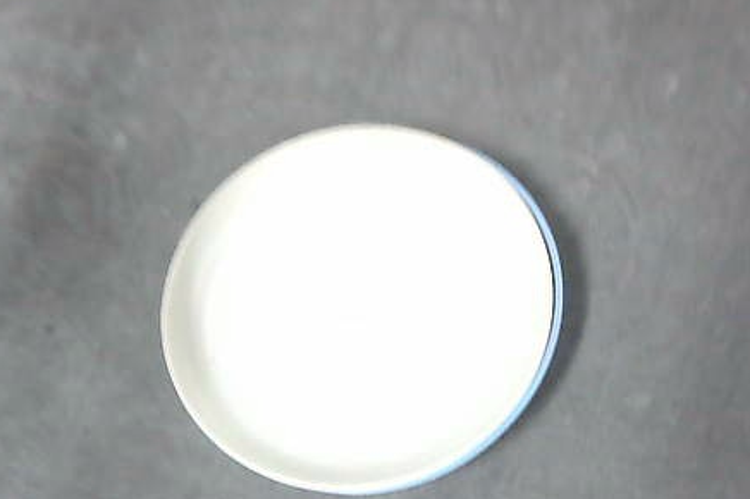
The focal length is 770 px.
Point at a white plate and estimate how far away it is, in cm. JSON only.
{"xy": [363, 301], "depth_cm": 42.8}
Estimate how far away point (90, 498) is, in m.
0.446
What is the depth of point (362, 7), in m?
0.485
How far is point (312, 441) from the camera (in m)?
0.410
